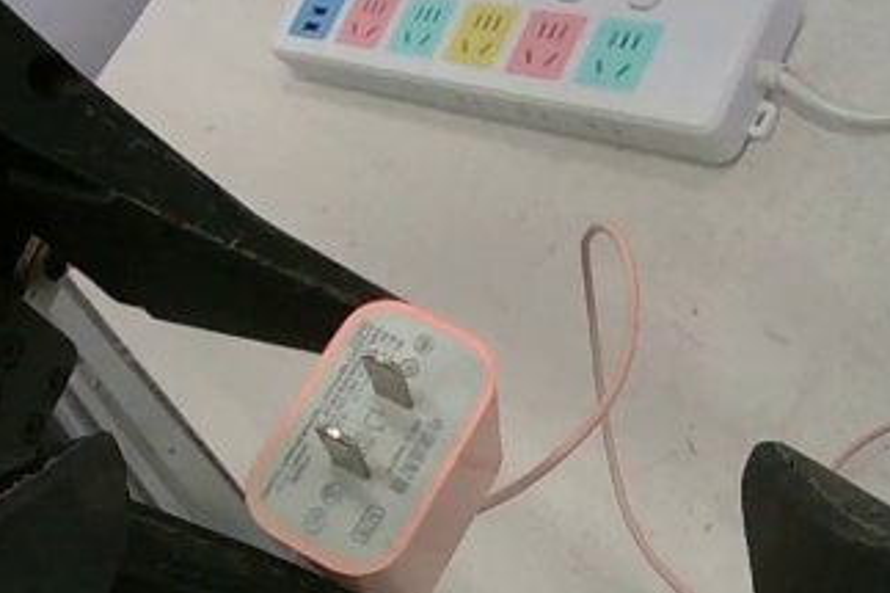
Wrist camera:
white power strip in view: 1
